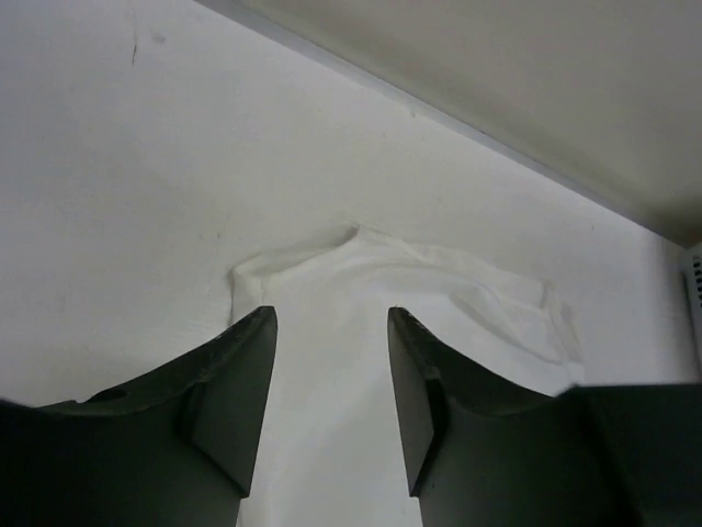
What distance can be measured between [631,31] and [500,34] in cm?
9.2

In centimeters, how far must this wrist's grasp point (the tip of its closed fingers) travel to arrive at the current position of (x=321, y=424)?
14.8

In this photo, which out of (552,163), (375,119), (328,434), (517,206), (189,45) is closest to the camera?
(328,434)

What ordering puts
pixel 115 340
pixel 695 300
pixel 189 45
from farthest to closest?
pixel 695 300
pixel 189 45
pixel 115 340

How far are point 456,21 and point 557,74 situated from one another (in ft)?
0.336

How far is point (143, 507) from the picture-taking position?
2.44 inches

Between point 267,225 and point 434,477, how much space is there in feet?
0.760

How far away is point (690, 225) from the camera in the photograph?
20.98 inches

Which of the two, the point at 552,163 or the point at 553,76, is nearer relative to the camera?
the point at 553,76

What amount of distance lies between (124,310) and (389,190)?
0.213 meters

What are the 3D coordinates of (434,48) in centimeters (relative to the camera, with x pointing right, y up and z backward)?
(7.6, 18.3, -35.2)

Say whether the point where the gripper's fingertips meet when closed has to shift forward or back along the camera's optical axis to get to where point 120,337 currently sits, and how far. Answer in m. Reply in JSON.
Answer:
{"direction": "forward", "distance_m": 0.083}

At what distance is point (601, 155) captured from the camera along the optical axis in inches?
17.50

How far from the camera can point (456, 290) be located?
35.4 centimetres

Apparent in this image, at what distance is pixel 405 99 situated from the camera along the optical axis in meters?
0.381

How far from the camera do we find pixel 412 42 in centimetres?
34.9

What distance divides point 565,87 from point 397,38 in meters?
0.153

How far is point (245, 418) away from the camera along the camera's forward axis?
0.111m

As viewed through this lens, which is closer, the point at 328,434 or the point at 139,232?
the point at 139,232

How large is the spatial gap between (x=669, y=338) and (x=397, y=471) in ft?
1.294

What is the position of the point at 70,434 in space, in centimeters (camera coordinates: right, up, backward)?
(-2.9, -1.7, -4.5)

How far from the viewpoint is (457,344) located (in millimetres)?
341

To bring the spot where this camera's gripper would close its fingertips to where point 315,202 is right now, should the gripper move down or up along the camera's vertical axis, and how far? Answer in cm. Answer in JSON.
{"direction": "up", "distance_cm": 6.5}

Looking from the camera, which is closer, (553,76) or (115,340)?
(115,340)

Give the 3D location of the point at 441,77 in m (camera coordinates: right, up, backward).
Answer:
(0.088, 0.171, -0.378)

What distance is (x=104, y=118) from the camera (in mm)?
257

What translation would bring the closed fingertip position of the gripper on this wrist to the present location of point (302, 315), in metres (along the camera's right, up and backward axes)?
(-0.022, -0.014, -0.136)
